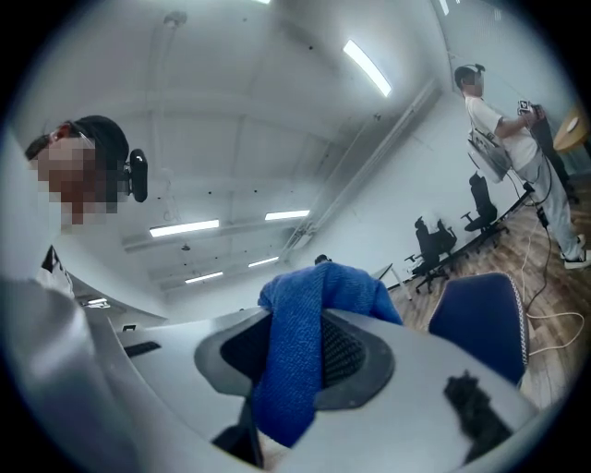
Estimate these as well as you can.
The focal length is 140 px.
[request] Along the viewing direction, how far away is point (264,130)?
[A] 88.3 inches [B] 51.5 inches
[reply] [A] 88.3 inches
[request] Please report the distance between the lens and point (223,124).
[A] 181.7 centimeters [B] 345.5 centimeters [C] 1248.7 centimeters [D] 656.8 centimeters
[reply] [A] 181.7 centimeters
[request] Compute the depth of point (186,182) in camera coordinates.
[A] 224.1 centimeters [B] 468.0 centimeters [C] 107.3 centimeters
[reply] [A] 224.1 centimeters
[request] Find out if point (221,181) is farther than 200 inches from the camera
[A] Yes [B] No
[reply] [B] No
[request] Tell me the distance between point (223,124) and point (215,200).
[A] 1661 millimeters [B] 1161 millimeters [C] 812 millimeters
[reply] [A] 1661 millimeters
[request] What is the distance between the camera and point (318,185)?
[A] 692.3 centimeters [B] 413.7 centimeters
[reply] [B] 413.7 centimeters
